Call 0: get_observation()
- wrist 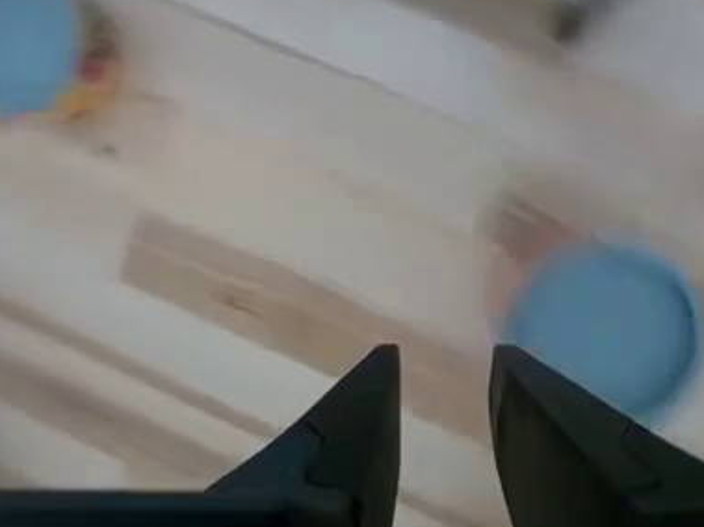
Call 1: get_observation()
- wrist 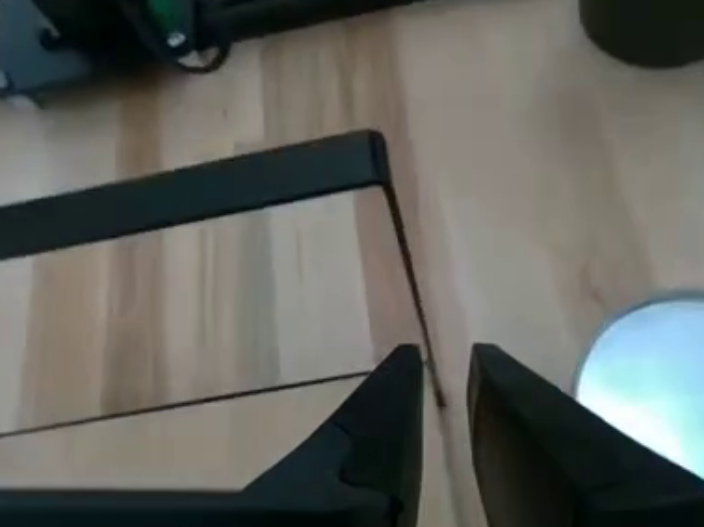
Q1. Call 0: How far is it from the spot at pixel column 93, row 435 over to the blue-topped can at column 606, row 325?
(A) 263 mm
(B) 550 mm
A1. A

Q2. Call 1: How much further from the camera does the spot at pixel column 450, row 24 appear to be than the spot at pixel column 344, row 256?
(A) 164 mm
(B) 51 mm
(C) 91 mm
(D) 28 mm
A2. B

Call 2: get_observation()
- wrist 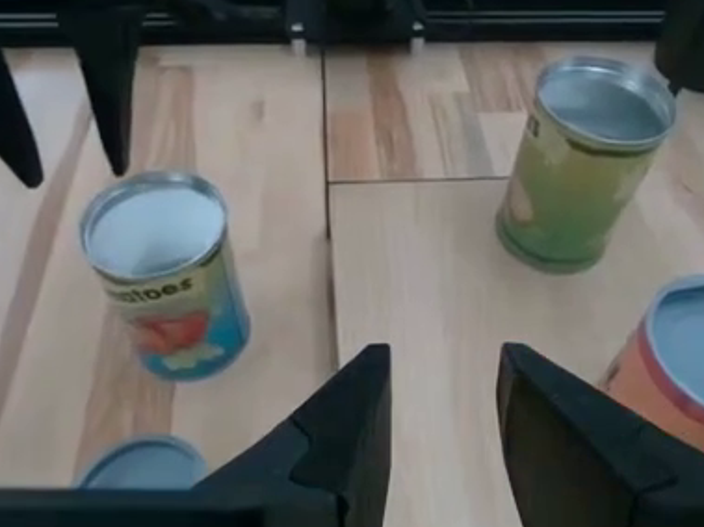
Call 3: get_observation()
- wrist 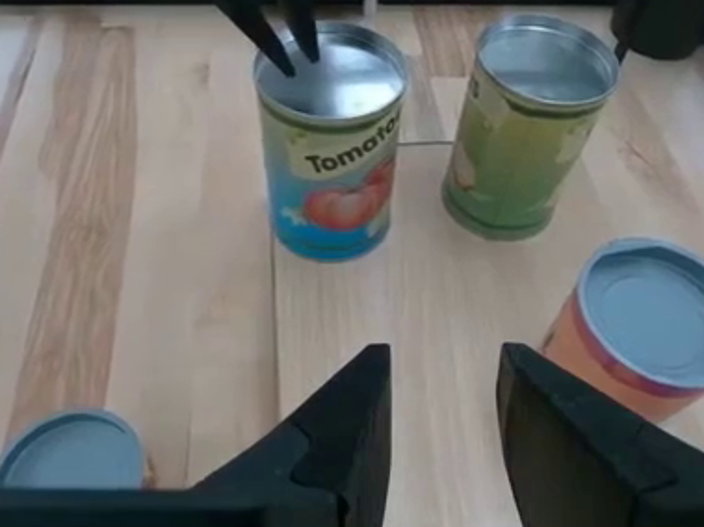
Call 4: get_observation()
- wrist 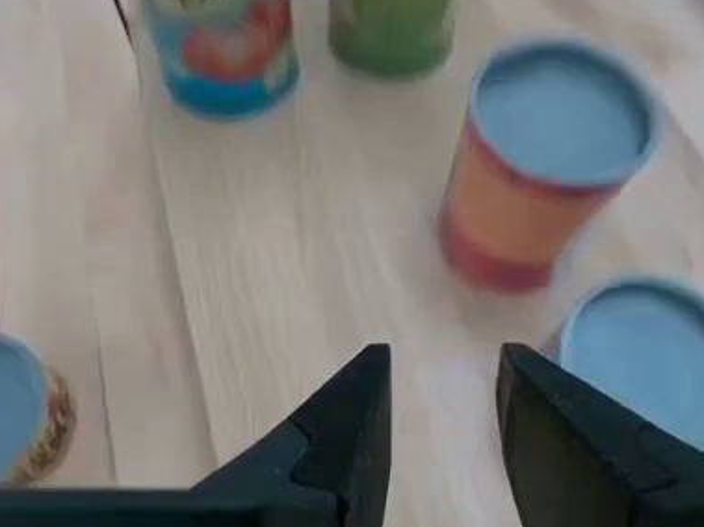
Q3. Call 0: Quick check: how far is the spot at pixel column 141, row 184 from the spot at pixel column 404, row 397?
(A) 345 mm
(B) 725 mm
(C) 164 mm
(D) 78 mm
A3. C

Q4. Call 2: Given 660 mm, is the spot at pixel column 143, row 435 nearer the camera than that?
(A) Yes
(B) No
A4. A

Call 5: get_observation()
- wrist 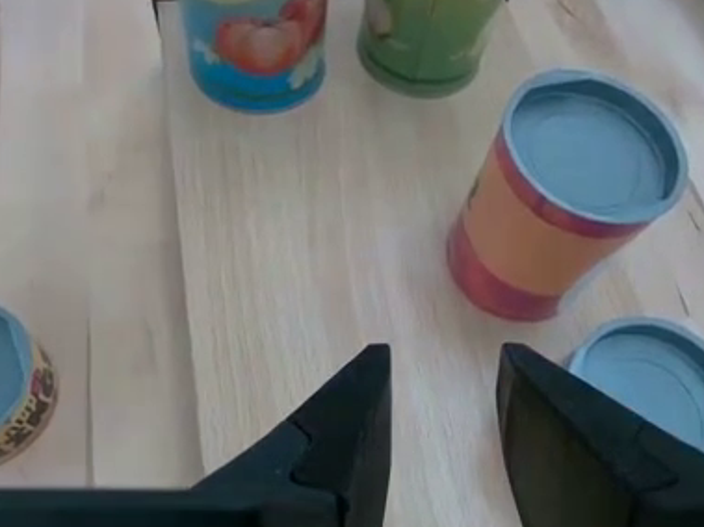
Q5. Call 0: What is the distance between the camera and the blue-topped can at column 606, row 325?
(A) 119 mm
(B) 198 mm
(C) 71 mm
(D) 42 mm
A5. B

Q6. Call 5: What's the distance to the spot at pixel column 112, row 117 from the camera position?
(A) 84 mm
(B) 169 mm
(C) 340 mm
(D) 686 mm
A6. C

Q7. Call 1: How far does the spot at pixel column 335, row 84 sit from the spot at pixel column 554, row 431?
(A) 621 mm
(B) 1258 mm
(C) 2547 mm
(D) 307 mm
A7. D

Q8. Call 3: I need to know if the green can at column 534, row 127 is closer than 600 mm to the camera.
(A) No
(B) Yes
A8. B

